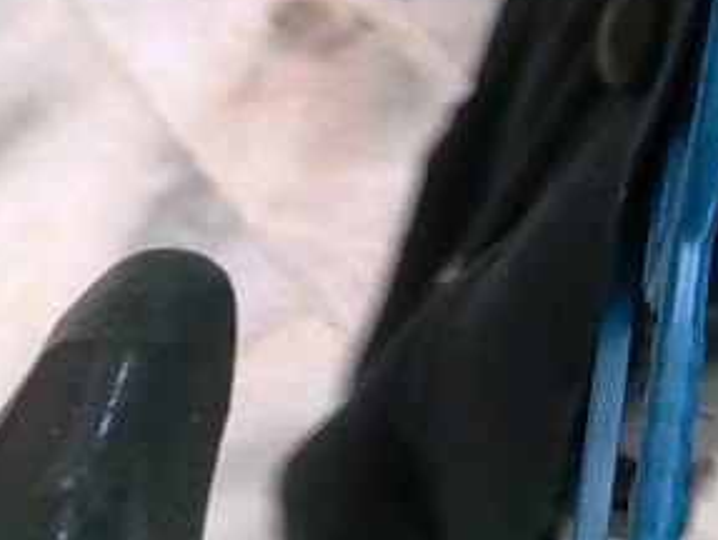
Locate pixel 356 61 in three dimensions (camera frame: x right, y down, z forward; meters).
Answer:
(-0.001, -0.226, 1.094)

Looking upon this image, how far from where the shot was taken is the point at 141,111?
1018mm

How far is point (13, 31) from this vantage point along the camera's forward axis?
1032 millimetres

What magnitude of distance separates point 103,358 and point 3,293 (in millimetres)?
885

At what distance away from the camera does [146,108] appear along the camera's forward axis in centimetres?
102.0

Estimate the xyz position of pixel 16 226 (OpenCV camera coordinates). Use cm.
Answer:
(-31.2, -4.0, 94.0)

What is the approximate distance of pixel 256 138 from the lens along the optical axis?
3.367 feet

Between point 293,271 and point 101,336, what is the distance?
88.9 centimetres

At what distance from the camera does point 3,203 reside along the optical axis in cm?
94.8

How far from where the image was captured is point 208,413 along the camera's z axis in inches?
3.53

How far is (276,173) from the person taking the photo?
1012 millimetres

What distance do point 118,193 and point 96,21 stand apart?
21.0 cm

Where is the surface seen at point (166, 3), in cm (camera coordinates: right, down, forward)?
(-20.6, -28.6, 108.3)

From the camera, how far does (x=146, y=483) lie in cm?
7.0

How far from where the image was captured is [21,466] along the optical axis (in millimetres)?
66
